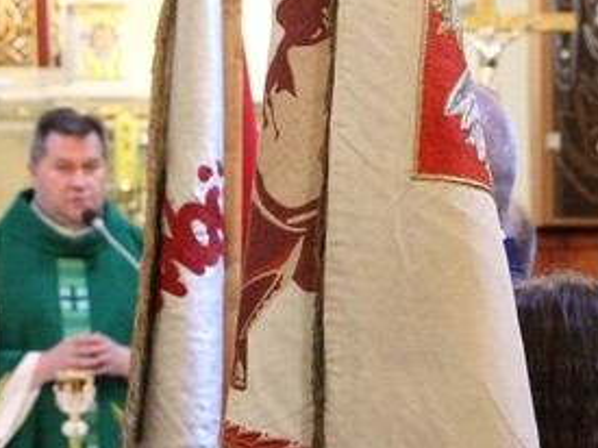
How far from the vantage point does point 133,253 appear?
6768 mm

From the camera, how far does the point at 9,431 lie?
235 inches

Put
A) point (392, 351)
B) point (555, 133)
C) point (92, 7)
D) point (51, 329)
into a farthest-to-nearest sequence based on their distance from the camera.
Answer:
point (92, 7) → point (555, 133) → point (51, 329) → point (392, 351)

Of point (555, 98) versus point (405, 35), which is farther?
point (555, 98)

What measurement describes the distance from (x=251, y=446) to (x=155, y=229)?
0.91 metres

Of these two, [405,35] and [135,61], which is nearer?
[405,35]

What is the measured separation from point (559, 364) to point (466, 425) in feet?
2.27

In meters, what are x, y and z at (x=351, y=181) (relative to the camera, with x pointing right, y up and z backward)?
(0.06, 0.05, -2.65)

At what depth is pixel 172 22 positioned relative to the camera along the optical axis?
144 inches

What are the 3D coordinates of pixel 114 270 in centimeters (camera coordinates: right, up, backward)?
(-50, -13, -665)

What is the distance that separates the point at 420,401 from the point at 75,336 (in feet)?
12.2

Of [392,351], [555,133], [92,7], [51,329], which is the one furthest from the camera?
[92,7]

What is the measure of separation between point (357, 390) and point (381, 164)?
25cm

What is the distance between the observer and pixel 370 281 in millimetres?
2618

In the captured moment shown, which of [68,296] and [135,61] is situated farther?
[135,61]

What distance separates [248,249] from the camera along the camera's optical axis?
2.82m

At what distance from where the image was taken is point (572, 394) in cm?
321

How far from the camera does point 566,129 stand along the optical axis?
8.67 m

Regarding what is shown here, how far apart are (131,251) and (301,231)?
4.16 m

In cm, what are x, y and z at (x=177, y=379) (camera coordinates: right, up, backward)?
(-17, -22, -352)

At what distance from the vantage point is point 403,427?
2.58 m

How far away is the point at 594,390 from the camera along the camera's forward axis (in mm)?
3219

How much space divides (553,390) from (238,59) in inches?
30.0
